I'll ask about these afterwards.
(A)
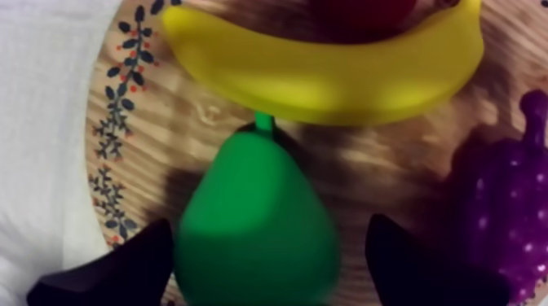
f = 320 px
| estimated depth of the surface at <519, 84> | 12.7 centimetres |
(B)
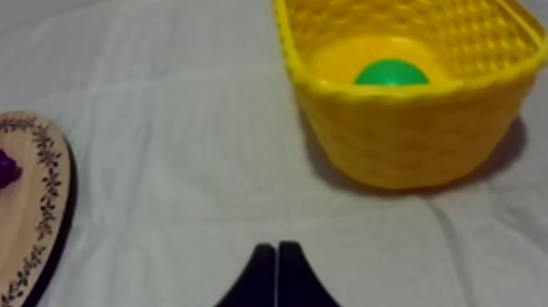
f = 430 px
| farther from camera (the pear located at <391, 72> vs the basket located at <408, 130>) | the pear |
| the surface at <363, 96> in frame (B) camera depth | 21.8 centimetres |
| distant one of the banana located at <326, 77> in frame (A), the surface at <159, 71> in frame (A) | the surface at <159, 71> in frame (A) |
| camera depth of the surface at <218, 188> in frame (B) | 32.0 centimetres |
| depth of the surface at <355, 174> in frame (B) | 28.9 centimetres |
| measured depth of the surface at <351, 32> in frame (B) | 41.2 centimetres |
